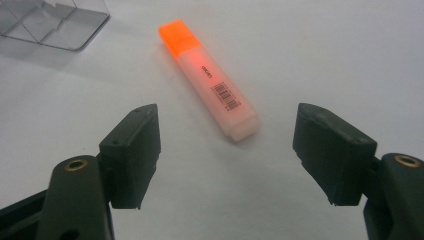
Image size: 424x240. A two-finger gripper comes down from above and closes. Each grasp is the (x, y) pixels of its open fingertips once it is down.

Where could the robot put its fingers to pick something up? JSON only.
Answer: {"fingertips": [[176, 89], [227, 66]]}

